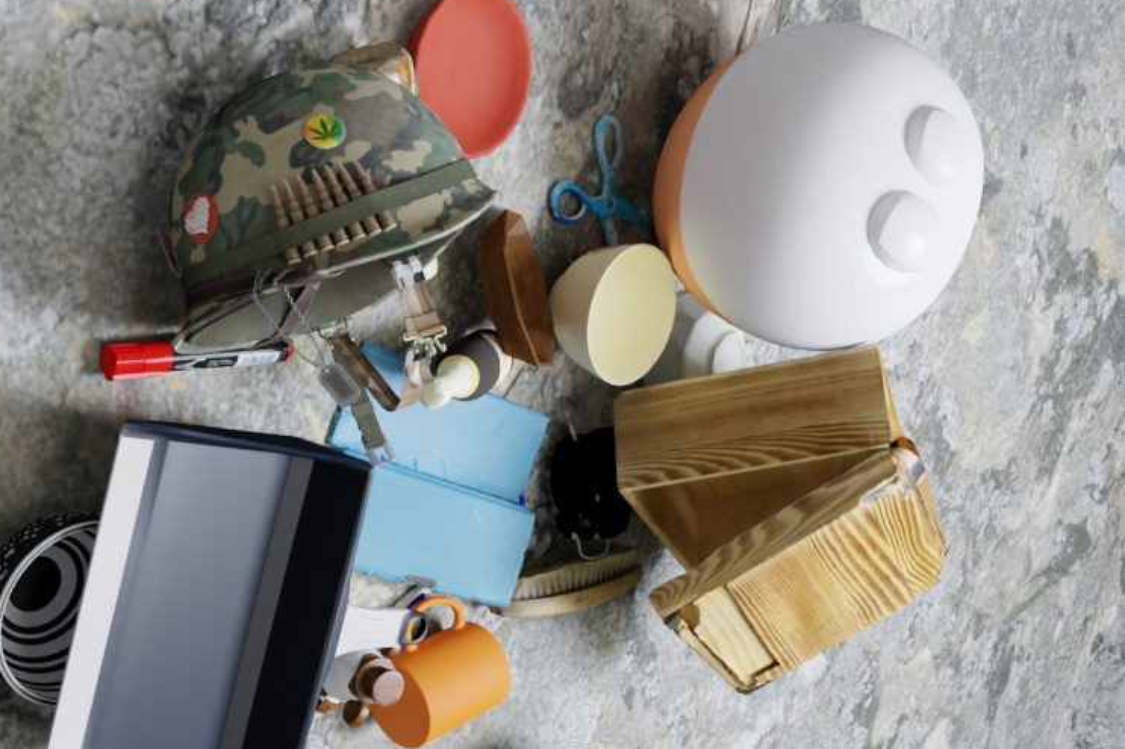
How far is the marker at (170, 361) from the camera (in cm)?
92.7
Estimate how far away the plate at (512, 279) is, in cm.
108.9
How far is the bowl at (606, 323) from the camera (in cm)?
117.3
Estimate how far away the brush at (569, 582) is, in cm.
126.5
